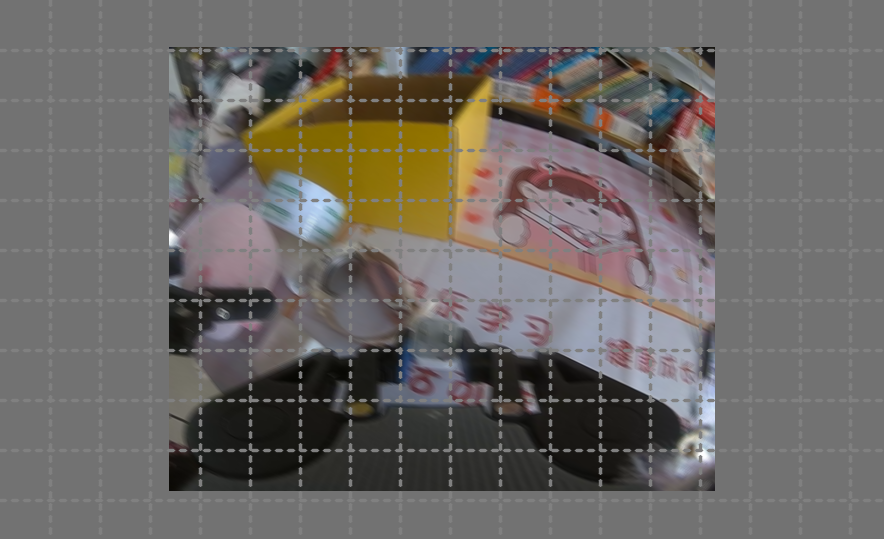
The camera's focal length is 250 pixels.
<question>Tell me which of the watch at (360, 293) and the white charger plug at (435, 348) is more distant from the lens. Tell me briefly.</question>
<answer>The watch is the more distant one.</answer>
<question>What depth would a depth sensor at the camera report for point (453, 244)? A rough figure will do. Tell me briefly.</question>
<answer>The depth is 25 centimetres.</answer>
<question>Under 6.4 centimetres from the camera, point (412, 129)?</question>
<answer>No</answer>
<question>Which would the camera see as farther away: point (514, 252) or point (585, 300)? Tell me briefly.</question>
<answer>The farther one is point (514, 252).</answer>
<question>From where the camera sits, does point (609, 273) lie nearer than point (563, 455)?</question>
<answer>No</answer>
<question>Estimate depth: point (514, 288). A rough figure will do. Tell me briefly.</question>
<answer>The depth is 22 centimetres.</answer>
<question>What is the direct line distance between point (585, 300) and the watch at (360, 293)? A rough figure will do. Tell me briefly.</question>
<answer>roughly 21 centimetres</answer>
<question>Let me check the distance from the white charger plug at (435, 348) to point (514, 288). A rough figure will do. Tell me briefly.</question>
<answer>It comes to 12 centimetres.</answer>
